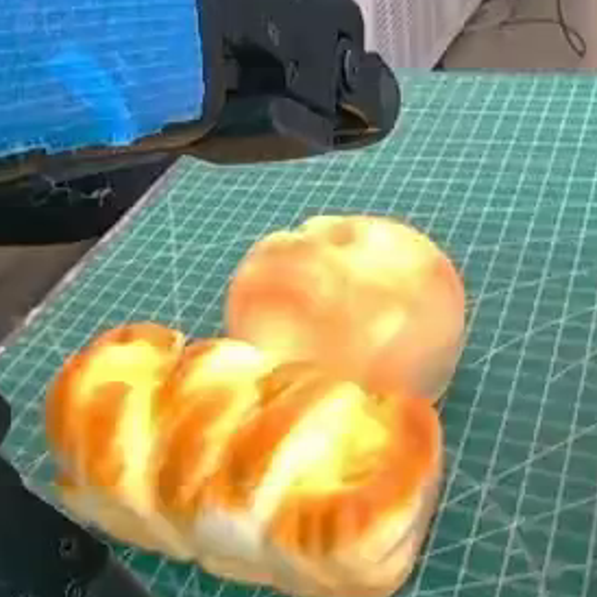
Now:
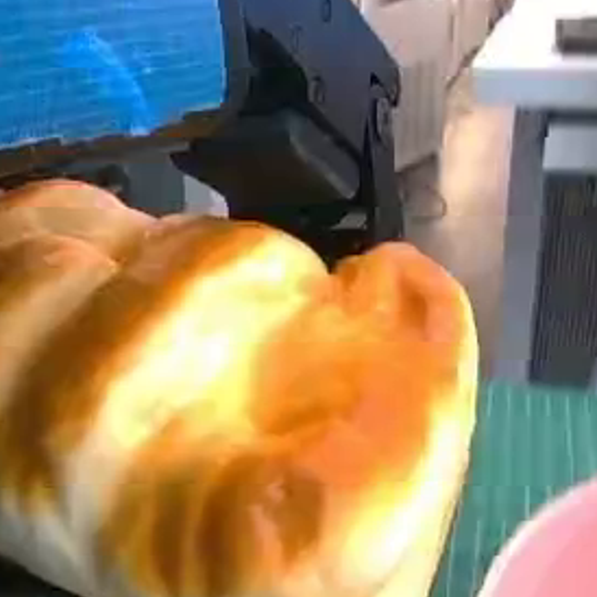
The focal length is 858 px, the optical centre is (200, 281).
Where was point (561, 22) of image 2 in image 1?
out of view
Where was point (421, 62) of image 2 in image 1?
out of view
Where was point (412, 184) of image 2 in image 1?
out of view
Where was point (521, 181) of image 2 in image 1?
out of view
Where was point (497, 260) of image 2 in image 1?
out of view
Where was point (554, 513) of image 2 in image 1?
out of view
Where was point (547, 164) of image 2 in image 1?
out of view
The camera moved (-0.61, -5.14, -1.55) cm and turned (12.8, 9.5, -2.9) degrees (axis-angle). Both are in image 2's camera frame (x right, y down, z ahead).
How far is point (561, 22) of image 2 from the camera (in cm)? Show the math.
Same point in image 1: out of view, so can't triangulate
Estimated depth ≈ 114.5 cm
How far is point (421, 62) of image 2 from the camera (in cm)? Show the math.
Same point in image 1: out of view, so can't triangulate
Estimated depth ≈ 297.5 cm
